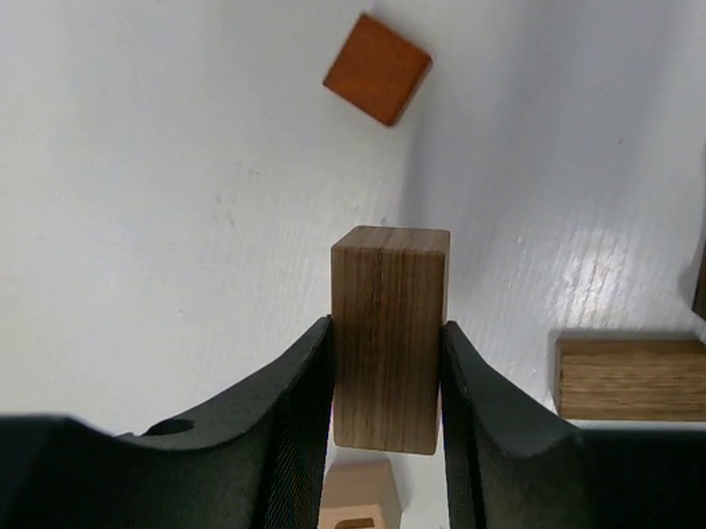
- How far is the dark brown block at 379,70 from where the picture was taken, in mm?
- approximately 188 mm
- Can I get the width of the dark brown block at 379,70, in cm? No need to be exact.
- approximately 3 cm
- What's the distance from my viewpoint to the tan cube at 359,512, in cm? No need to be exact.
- approximately 22 cm
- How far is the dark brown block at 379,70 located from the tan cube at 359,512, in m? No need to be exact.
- approximately 0.18 m
